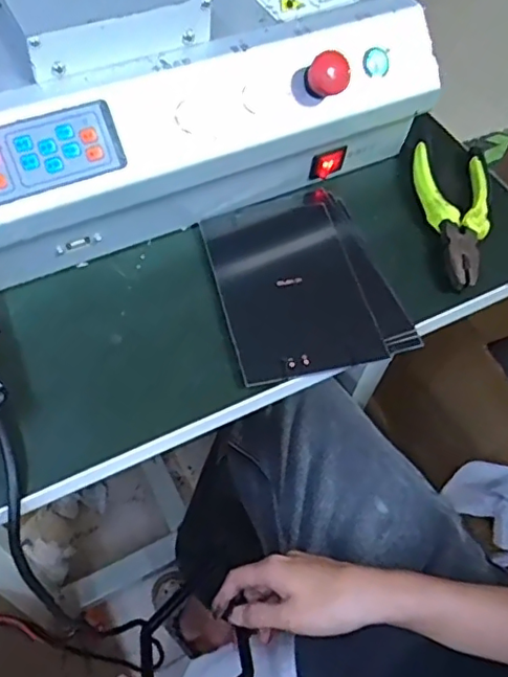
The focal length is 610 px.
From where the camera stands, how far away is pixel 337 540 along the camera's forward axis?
0.528 metres

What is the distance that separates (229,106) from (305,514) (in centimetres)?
35.6

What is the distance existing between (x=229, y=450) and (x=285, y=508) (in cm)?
11.1

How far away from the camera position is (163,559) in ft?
3.123

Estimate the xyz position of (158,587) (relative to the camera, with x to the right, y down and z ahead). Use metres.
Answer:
(-0.158, 0.411, 0.997)

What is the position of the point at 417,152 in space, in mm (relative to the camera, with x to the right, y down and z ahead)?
(136, -156, 516)

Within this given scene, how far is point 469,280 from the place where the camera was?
0.450m

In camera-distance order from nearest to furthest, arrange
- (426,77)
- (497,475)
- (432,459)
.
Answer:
(426,77)
(497,475)
(432,459)

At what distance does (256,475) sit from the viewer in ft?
2.176

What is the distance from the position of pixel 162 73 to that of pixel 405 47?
0.183 m

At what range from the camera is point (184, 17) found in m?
0.385

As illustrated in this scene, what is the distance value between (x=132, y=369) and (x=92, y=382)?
0.091ft

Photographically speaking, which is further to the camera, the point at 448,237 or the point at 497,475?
the point at 497,475

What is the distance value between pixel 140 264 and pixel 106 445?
0.144 m

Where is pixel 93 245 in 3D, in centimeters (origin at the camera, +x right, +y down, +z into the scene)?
(-11.7, -6.8, 43.7)

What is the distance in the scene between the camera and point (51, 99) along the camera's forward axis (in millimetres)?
371

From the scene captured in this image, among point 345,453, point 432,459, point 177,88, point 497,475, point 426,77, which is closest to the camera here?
point 177,88

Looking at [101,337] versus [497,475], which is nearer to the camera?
[101,337]

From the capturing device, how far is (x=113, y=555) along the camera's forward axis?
42.33 inches

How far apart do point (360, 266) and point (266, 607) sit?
26.9 centimetres

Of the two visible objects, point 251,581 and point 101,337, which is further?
point 251,581

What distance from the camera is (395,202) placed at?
0.512 m

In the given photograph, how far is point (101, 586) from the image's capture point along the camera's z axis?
35.81 inches
